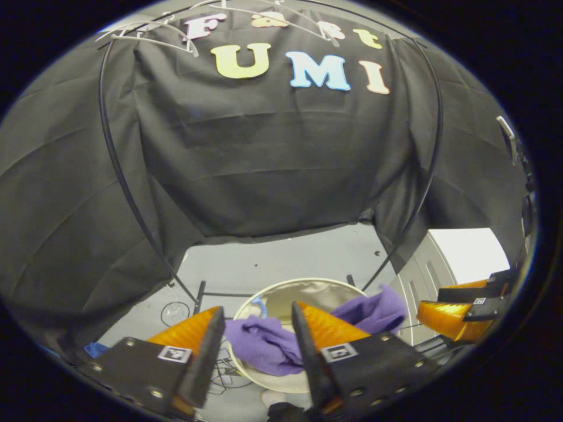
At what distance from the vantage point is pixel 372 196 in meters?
1.115

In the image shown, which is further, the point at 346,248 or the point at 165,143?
the point at 346,248

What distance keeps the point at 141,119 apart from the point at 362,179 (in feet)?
4.283

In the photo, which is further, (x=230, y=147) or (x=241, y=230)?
(x=241, y=230)

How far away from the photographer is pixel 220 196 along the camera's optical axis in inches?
39.99

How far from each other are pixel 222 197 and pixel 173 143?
0.441m

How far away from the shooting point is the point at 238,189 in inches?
39.24

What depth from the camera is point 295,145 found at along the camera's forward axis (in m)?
0.868

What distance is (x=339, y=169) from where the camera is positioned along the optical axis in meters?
0.967

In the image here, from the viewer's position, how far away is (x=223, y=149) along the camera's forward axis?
0.847 m

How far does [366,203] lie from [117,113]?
5.282 ft

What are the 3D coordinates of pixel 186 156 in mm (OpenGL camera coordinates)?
(-480, 329, -842)

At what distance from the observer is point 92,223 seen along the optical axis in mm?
521

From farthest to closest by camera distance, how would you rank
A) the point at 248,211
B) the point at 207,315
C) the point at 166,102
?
the point at 248,211
the point at 166,102
the point at 207,315

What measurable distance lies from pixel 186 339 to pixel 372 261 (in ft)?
4.312

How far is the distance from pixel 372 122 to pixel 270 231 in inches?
38.37

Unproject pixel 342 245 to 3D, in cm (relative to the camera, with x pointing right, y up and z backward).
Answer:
(42.9, -26.6, -124.2)

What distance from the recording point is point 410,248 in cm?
111.8

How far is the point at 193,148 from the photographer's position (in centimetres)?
82.1

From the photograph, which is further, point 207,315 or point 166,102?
point 166,102

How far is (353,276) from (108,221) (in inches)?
56.07

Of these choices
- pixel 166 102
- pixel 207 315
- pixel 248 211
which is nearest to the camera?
pixel 207 315

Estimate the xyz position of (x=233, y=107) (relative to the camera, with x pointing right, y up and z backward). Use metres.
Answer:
(-0.200, 0.545, -0.722)
